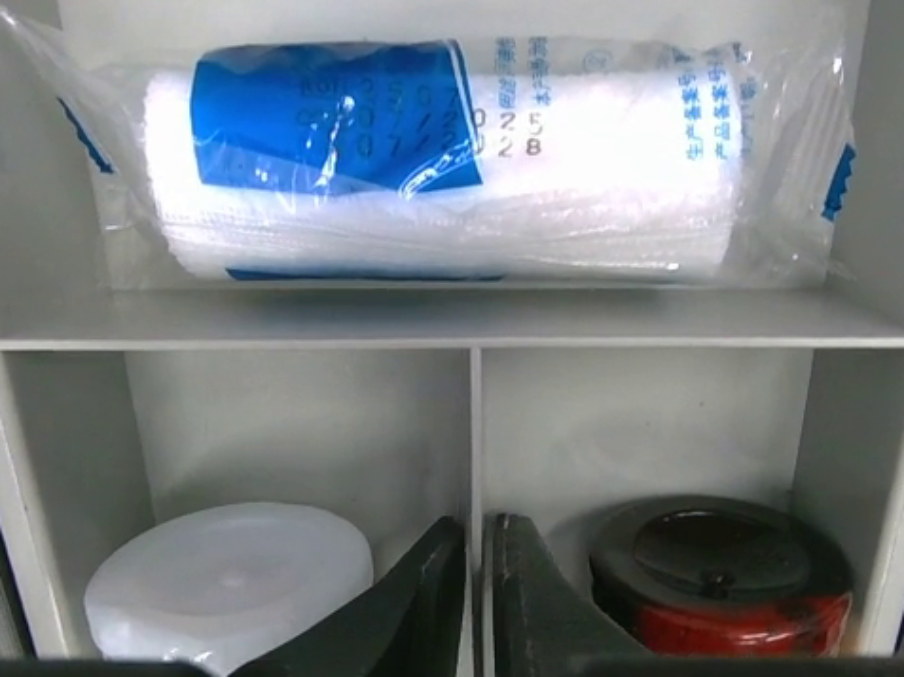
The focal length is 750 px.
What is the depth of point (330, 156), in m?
0.095
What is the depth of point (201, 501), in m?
0.144
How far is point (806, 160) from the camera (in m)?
0.122
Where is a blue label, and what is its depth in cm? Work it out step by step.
Location: (290, 118)
Endpoints: (192, 124), (470, 118)
Apparent span = √((470 − 192)² + (124 − 118)²) = 278 px
True span ≈ 3.6 cm
Depth = focal length × true span ÷ apparent span = 750 × 3.6 ÷ 278 = 9.7 cm
